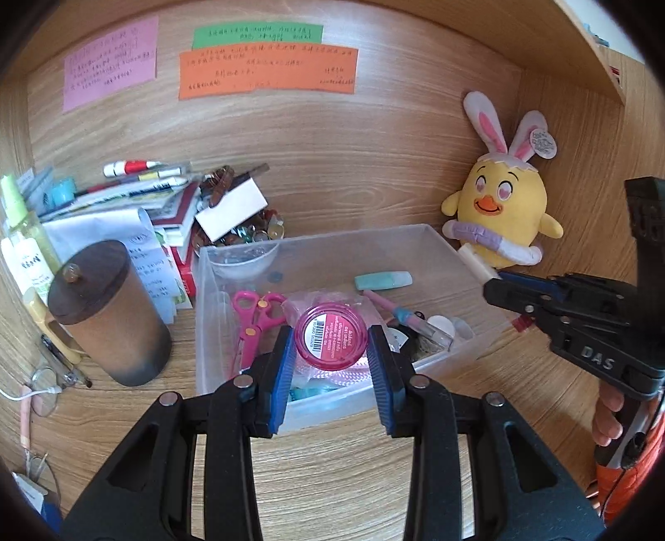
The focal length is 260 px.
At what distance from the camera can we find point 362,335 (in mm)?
122

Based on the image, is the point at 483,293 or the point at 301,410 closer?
the point at 301,410

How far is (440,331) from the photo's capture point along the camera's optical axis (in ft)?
0.566

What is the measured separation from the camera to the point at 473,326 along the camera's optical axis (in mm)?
240

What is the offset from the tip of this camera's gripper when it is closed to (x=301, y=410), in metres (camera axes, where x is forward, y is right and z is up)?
(0.003, -0.018, -0.049)

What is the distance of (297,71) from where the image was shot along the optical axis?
0.228m

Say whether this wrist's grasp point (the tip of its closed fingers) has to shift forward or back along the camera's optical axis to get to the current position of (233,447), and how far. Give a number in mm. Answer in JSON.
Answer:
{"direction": "back", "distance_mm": 81}

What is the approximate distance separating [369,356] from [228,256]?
182 mm

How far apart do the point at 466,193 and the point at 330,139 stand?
0.228m

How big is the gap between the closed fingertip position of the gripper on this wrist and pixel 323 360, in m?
0.019

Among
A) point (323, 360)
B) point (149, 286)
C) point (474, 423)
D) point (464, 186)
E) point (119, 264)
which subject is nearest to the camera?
point (474, 423)

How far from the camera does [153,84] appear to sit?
17.7cm

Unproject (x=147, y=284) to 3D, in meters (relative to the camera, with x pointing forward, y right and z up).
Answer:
(0.218, -0.195, -0.016)

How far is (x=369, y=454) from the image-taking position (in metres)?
0.165

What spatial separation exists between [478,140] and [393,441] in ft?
1.484

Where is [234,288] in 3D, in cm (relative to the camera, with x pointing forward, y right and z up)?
(26.7, -10.9, -2.1)

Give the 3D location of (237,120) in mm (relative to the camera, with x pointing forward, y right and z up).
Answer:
(248, -111, 174)

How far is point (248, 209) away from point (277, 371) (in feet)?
0.668

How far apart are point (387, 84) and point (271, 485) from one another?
0.440m

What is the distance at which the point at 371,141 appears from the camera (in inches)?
12.40

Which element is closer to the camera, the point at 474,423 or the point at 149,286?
the point at 474,423

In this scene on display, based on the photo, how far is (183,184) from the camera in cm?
18.7

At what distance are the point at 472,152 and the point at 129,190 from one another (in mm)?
488

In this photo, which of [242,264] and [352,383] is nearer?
[352,383]

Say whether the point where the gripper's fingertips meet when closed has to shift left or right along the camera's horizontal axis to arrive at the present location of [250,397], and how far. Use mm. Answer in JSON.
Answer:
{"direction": "left", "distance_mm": 26}

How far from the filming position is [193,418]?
0.209ft

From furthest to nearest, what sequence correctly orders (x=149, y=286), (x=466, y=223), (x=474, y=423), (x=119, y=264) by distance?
(x=466, y=223) > (x=149, y=286) > (x=119, y=264) > (x=474, y=423)
